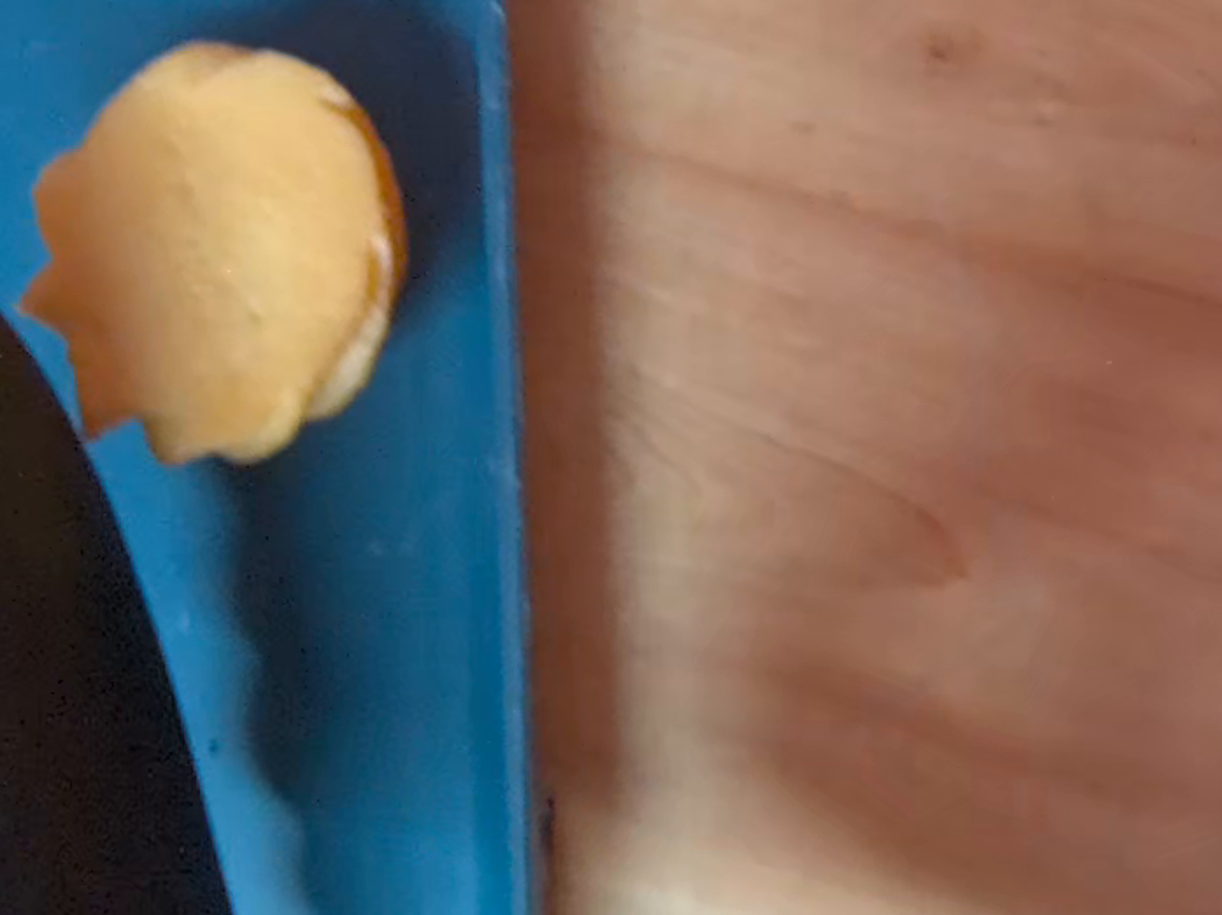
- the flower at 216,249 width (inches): 1.5
